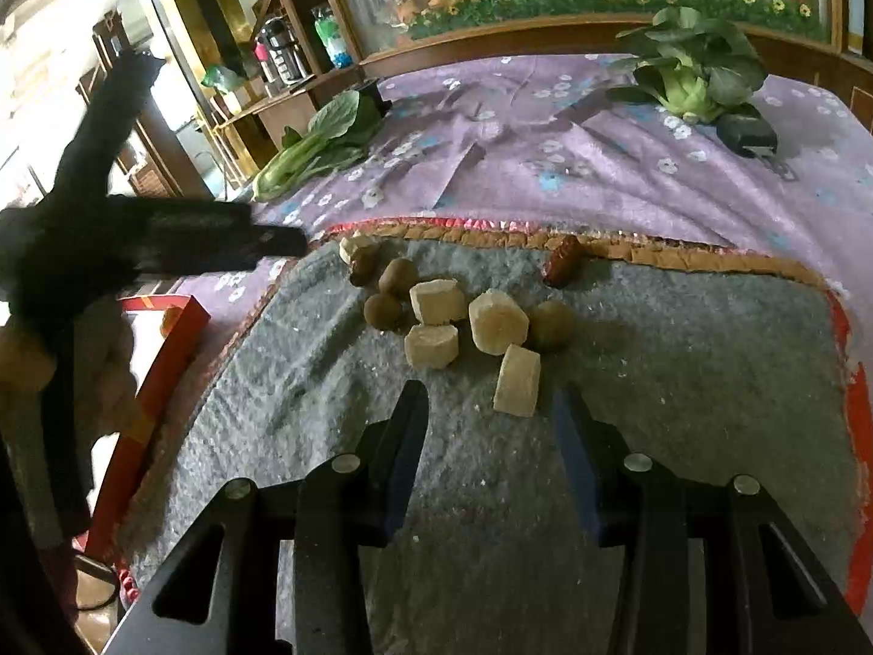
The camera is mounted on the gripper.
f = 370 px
- Is the pale cut chunk small enough across to fit a 40 millimetres opening? Write 1 for yes and 0 for no.
- 1
- From the camera's point of view, is the date or the pale cut chunk farther away?
- The date, I'd say.
- If you measured the pale cut chunk with a tape, what would you get along its longest side?
- I make the pale cut chunk about 29 millimetres.
- If you measured straight from the pale cut chunk at x=518, y=381 to the date at x=563, y=254 with a ruler, what would you get?
- It's about 85 millimetres.
